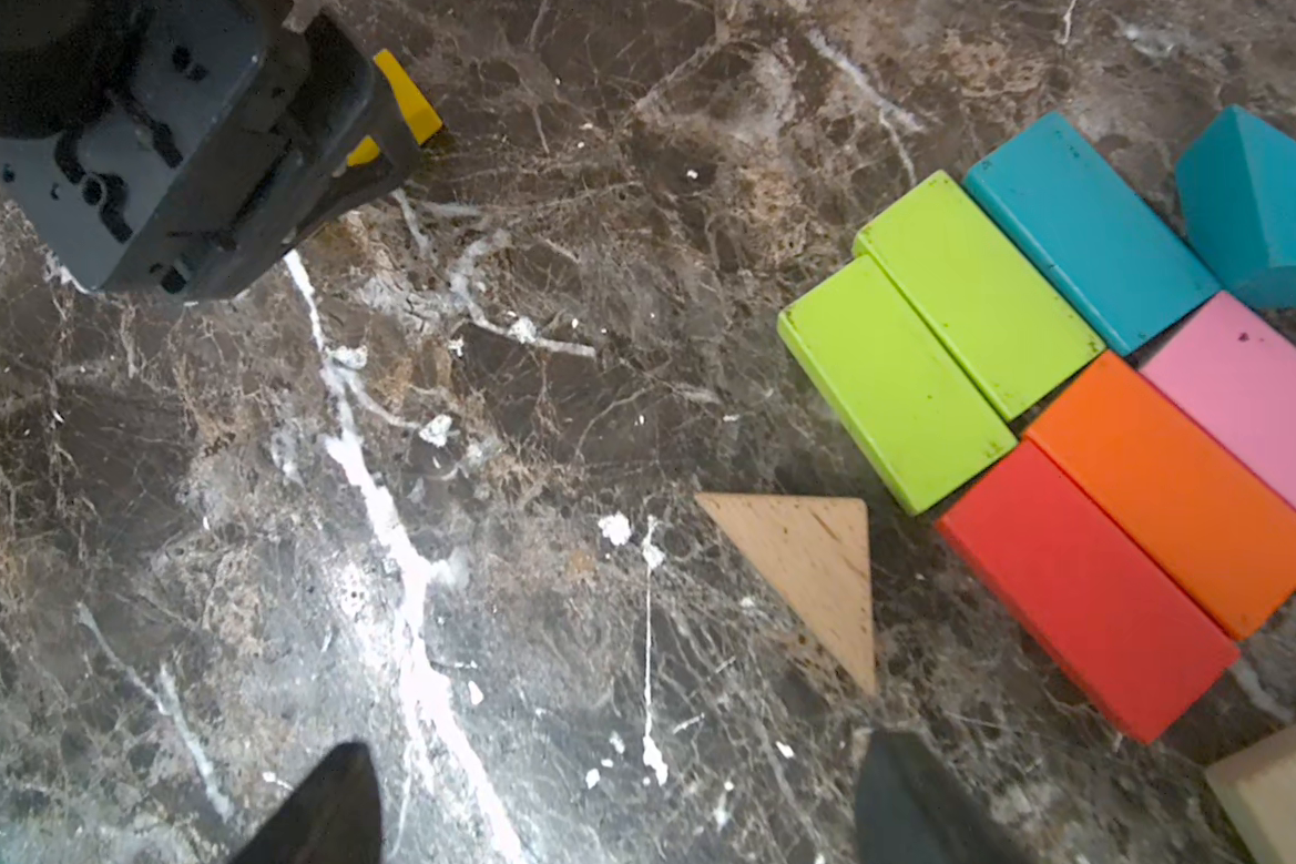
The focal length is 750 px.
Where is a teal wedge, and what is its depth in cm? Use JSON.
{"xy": [1292, 222], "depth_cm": 17.2}
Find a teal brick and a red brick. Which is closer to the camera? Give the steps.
Teal brick: pixel (1089, 226), depth ≈ 19.5 cm
Red brick: pixel (1084, 590), depth ≈ 17.3 cm
Depths: 17.3 < 19.5
Closer: red brick
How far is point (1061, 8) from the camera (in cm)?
22.7
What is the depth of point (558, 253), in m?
0.238
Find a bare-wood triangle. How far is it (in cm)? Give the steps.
Location: (813, 572)
Opposite edges: (782, 597), (868, 521)
Span in the image = √((868 − 782)² + (597 − 521)²) = 115 px
Actual span ≈ 2.6 cm
Depth = focal length × actual span / span in the image = 750 × 2.6 / 115 = 17.0 cm
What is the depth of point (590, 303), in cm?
23.2
